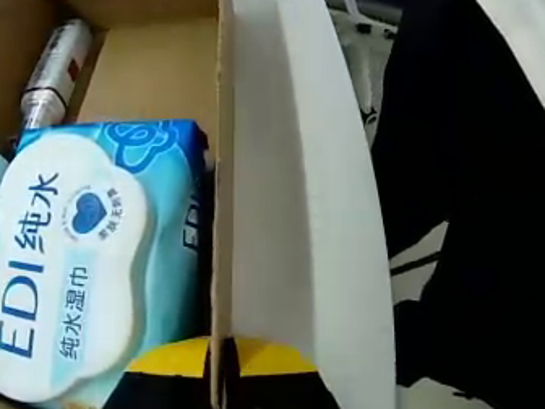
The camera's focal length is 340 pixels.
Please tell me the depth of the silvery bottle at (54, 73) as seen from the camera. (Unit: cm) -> about 18.7 centimetres
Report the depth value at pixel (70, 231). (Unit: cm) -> about 11.1 centimetres
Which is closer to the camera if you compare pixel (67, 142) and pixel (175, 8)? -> pixel (67, 142)
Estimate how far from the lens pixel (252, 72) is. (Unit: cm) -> about 22.7 centimetres
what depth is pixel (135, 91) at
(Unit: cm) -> about 21.5 centimetres
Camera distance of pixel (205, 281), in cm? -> about 14.4 centimetres
